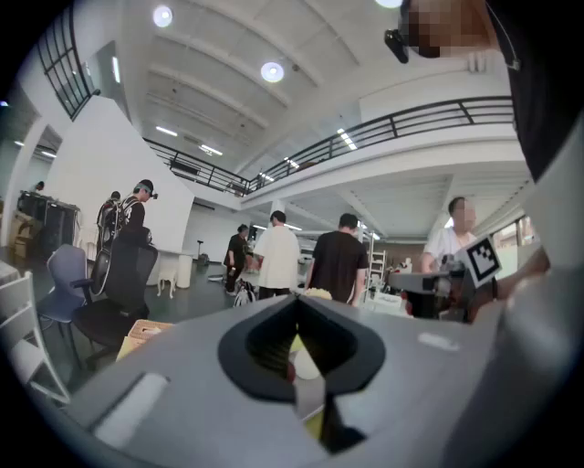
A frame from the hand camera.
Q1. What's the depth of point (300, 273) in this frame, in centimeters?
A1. 253.9 centimeters, roughly.

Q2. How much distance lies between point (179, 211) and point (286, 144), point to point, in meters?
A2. I get 4.783 meters.

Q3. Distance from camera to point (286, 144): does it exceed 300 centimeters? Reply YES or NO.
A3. YES

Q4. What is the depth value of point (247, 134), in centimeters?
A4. 524.0 centimeters from the camera.

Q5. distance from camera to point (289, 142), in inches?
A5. Somewhere near 200.7 inches.

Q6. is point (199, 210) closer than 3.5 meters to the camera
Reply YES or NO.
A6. NO

